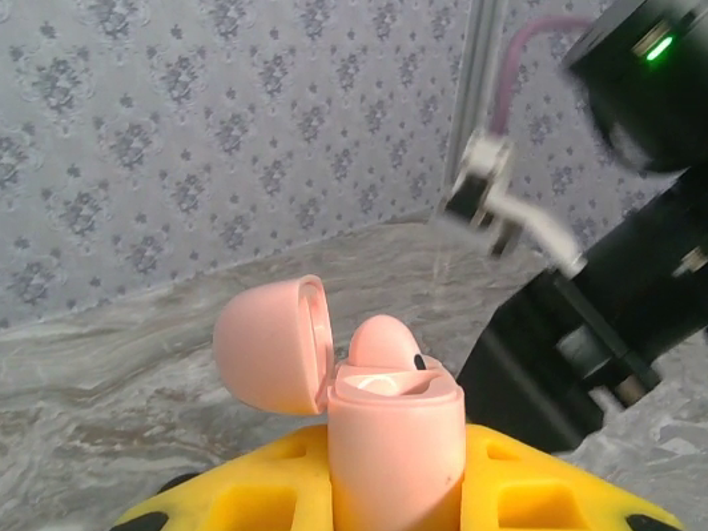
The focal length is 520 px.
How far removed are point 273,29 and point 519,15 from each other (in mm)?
399

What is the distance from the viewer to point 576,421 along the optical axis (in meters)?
0.21

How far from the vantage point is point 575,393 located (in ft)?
0.68

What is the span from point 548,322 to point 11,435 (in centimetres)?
42.7

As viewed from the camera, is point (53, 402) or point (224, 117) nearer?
point (53, 402)

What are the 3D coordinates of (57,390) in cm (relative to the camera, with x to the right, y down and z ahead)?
(-26.0, 11.0, 47.3)

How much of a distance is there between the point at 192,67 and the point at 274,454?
0.57 m

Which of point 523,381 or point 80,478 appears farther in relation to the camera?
point 80,478

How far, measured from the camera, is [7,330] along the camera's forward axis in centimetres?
53.8

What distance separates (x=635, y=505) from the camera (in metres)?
0.06

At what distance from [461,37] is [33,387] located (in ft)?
2.42

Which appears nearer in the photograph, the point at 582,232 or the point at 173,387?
the point at 173,387

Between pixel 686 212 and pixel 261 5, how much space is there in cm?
53.1

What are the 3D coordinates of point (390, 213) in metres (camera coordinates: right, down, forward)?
(0.062, -0.087, 0.880)

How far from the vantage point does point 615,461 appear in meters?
0.44

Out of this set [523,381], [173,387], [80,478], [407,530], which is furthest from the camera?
[173,387]

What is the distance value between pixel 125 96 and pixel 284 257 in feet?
0.90

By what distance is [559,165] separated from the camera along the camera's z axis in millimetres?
793

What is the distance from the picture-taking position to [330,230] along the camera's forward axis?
0.80 metres

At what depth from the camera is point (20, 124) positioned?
19.40 inches

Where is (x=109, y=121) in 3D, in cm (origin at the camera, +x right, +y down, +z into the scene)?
(-24.6, -14.5, 53.9)

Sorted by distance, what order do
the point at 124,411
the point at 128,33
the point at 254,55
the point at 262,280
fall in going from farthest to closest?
the point at 262,280 → the point at 254,55 → the point at 128,33 → the point at 124,411

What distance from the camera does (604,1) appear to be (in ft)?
2.23
